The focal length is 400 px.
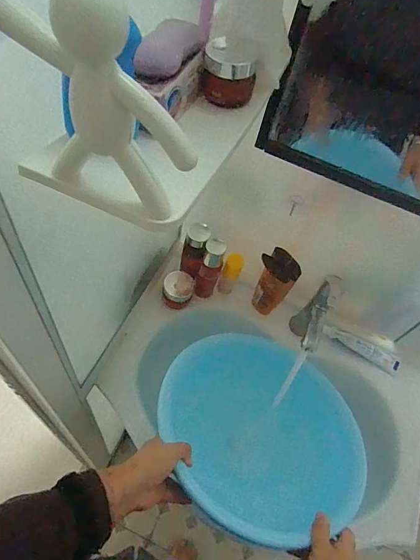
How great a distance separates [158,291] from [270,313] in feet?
0.81

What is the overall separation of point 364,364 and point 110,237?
60.0 centimetres

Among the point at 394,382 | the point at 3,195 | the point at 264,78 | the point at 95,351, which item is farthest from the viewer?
the point at 394,382

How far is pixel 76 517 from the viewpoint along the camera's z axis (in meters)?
0.40

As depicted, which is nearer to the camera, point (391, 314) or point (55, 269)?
point (55, 269)

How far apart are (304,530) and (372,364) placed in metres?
0.40

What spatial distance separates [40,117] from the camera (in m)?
0.27

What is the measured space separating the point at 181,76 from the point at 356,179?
35.4 centimetres

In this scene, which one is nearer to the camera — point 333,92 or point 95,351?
point 95,351

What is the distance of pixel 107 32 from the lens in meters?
0.19

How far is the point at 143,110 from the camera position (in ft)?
0.68

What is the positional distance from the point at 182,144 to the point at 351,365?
74.5cm

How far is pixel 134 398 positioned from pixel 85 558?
0.35m

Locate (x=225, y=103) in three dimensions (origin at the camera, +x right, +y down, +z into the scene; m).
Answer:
(0.015, -0.164, 0.368)

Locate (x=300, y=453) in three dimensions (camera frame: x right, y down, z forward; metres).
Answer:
(0.153, 0.292, 0.666)

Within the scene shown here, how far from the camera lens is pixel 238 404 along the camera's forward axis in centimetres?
70.6

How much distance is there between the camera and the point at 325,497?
0.60 m

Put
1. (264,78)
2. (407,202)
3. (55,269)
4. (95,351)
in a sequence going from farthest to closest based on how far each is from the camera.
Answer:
(95,351) > (407,202) > (55,269) > (264,78)

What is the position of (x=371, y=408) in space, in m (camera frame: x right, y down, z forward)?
(0.329, 0.264, 0.806)

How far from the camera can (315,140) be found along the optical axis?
95.5 centimetres

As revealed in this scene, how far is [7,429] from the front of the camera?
154.6cm

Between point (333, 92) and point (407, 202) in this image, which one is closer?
point (407, 202)

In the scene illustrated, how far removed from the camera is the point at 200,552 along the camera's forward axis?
49.78 inches
